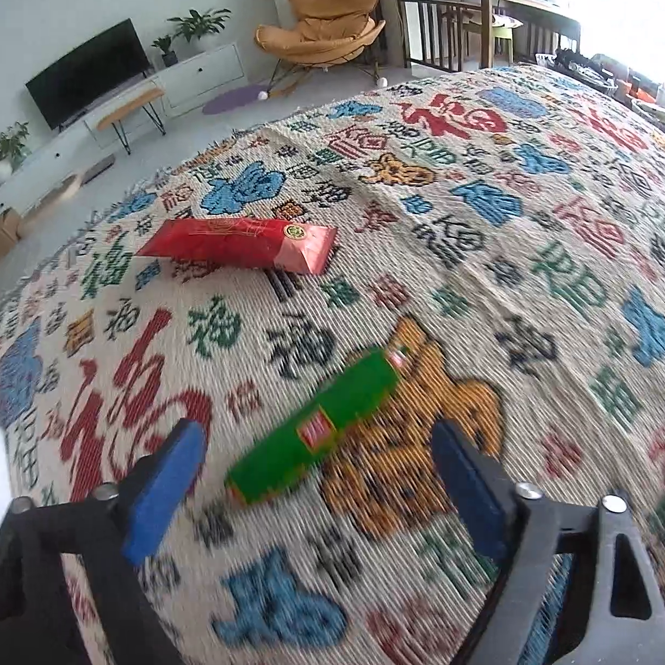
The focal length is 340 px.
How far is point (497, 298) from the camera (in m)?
0.164
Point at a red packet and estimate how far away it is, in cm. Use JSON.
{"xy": [299, 248], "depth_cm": 18.4}
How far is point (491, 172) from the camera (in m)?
0.225
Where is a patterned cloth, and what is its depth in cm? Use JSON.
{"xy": [547, 258], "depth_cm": 17.3}
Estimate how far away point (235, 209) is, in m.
0.251
